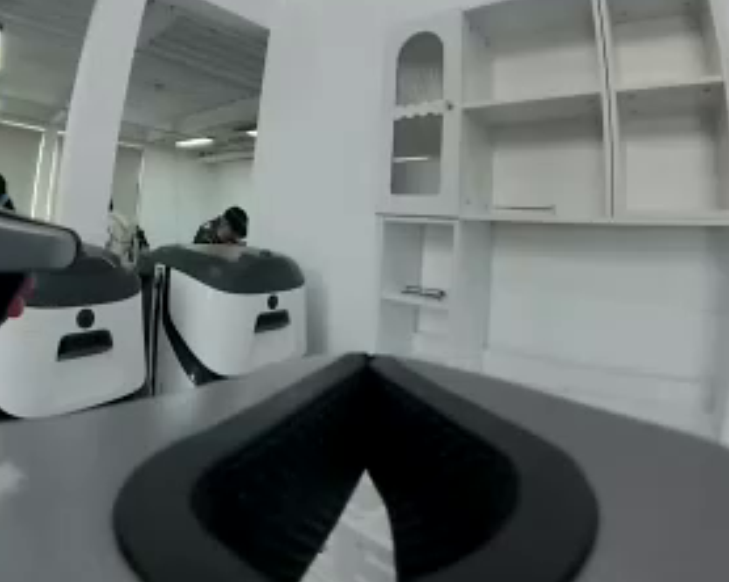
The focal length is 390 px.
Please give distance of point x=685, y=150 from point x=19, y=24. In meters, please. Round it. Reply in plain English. Straight line: 4.5 m.
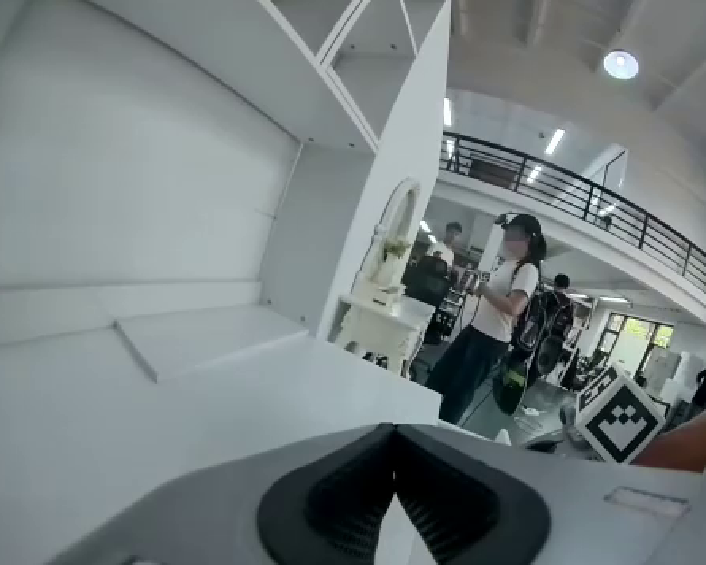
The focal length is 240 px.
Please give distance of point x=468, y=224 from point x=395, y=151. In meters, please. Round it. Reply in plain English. Straight line: 3.8 m.
